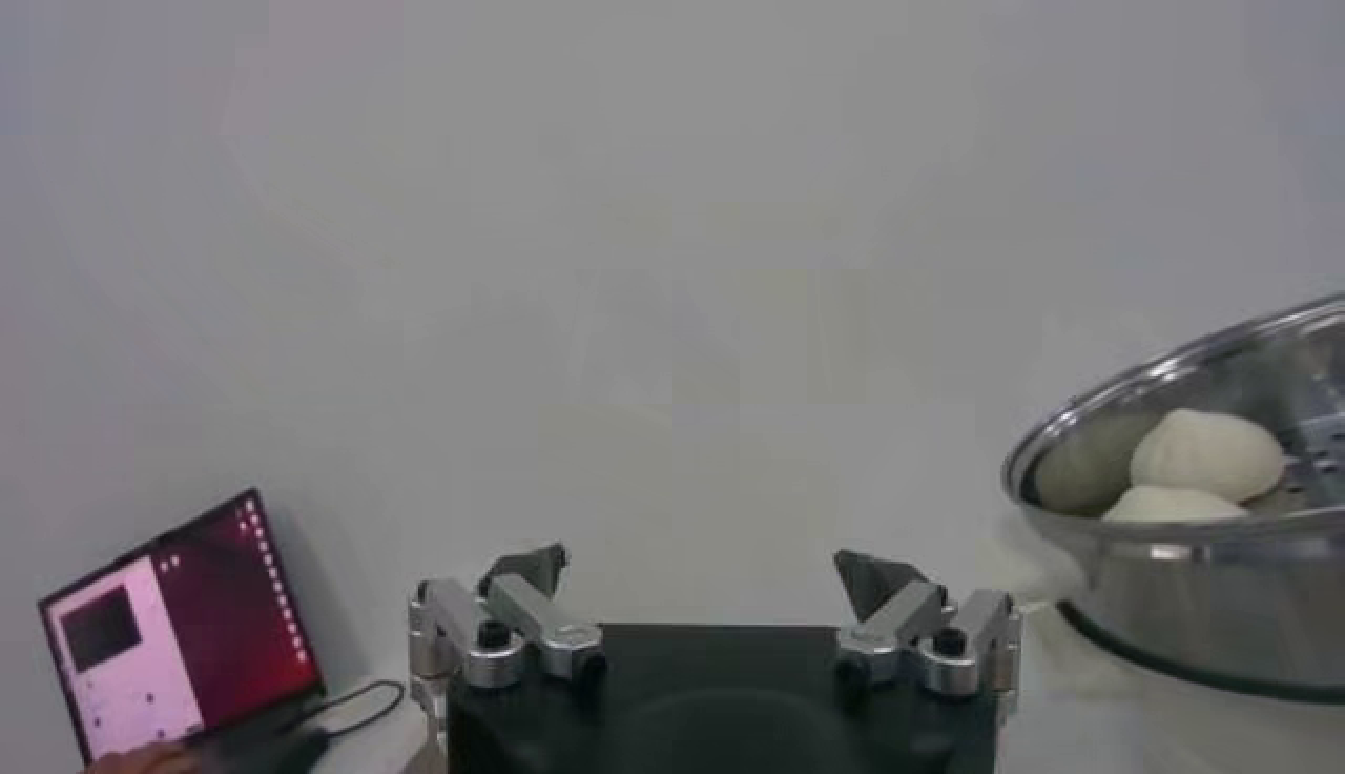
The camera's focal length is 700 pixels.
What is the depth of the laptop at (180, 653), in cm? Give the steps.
True size ≈ 22.8 cm
Endpoints: (143, 544), (207, 729)
Size in pixels = sqrt((207 - 143)^2 + (729 - 544)^2) = 196 px
Distance = focal length * true size / size in pixels = 700 * 22.8 / 196 = 81.4 cm
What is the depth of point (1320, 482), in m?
0.395
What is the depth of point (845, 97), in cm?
67.8
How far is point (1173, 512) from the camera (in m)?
0.341
